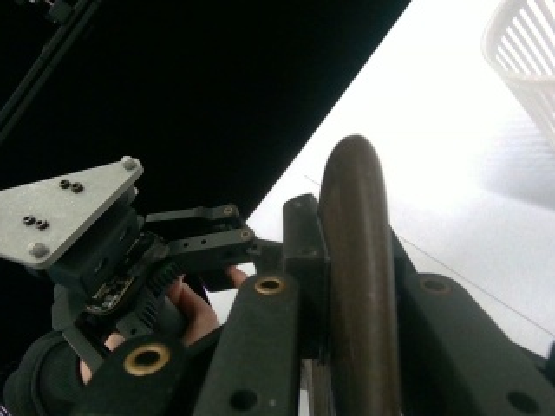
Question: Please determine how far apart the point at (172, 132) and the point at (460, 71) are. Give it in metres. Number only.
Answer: 0.863

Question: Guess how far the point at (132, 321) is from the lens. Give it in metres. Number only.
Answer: 0.190

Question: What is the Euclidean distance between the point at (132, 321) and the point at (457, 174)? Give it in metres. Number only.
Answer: 0.254

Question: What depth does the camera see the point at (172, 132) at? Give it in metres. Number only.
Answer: 1.073

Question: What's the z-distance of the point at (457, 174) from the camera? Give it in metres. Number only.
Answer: 0.295

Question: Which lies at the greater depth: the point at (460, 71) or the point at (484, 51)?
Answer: point at (460, 71)

